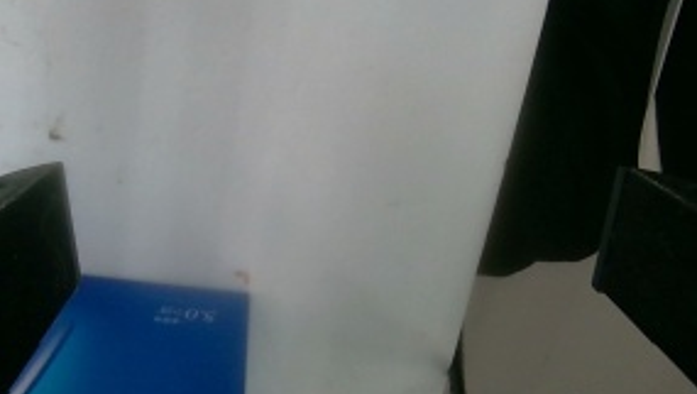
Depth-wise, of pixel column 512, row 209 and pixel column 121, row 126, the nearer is pixel column 121, row 126.
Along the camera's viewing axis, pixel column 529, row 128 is 416 mm out.
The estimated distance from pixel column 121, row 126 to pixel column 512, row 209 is 306 mm.
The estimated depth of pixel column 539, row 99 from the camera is 409 mm.
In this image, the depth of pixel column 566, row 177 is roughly 426 mm.
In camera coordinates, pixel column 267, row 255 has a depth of 317 mm.
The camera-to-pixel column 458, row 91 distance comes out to 297 mm.
